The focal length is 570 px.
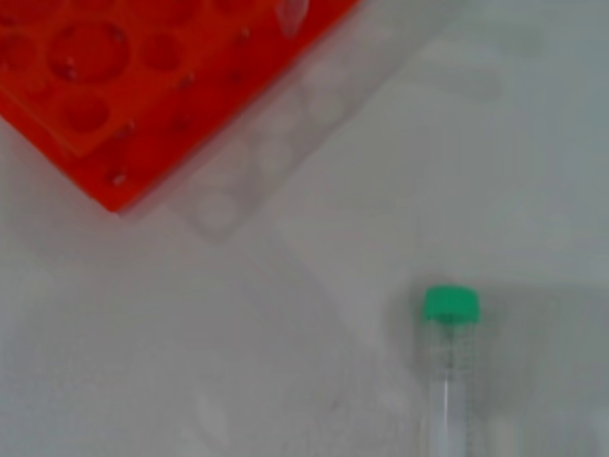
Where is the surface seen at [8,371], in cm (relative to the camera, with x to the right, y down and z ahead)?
(-11.9, 5.6, 23.0)

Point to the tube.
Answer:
(447,381)

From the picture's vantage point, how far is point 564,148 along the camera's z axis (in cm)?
30.1

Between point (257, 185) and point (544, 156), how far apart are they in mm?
148

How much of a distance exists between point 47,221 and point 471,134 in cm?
20.8

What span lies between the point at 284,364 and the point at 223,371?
25 mm

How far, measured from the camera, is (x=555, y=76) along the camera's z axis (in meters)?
0.319

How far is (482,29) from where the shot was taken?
0.328 metres

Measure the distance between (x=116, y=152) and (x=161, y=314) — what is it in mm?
75

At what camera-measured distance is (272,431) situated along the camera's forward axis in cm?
23.0

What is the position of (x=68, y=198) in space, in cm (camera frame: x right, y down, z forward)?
(-11.0, -1.4, 26.2)

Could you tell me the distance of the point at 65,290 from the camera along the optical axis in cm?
24.5

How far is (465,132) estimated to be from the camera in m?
0.298

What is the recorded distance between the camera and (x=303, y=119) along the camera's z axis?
291 millimetres

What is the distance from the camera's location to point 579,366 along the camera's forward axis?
253mm
